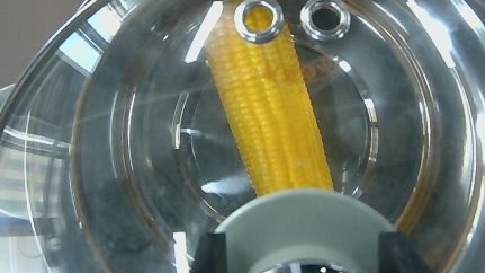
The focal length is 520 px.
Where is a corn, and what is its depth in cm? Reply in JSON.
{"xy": [257, 76], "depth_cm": 24.2}
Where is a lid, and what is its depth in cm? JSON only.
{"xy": [449, 115], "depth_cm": 25.5}
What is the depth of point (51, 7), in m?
0.382
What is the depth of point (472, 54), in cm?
22.9
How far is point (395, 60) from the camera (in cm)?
25.0
